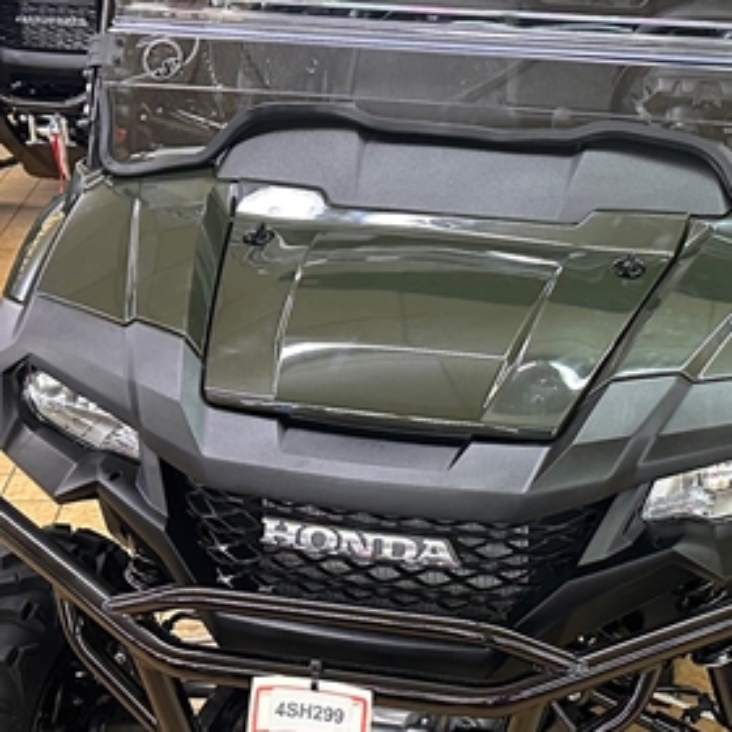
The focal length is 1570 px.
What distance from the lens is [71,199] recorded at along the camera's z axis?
2436 mm

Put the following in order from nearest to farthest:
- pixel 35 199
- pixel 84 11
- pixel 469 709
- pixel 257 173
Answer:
pixel 469 709, pixel 257 173, pixel 84 11, pixel 35 199

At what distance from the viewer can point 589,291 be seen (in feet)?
6.65

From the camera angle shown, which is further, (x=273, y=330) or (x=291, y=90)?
(x=291, y=90)

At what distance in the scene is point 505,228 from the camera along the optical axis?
7.24 ft

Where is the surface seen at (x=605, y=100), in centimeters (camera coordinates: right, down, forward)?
(37, -41, 241)

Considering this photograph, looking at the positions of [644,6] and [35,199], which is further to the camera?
[35,199]

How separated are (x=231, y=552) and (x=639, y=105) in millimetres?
953

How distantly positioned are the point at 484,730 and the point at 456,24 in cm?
110

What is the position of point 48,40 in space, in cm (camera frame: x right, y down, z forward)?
(-103, -106, 522)

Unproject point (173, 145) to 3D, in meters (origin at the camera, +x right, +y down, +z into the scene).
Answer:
(-0.31, -0.36, 2.60)

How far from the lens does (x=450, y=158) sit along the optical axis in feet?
7.61

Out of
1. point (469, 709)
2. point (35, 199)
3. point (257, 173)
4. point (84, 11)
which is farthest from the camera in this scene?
point (35, 199)

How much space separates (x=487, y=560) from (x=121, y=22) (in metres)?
1.22

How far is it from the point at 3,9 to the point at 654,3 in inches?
126

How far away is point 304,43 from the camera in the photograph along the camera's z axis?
2.55 m

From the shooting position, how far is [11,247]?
5.75 meters

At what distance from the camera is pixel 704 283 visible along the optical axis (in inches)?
80.5

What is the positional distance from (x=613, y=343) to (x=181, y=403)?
1.76ft

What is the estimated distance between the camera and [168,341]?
2005mm

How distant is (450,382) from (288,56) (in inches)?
35.1

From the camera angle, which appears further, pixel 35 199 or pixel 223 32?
pixel 35 199

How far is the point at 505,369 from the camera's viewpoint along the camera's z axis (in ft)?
6.23
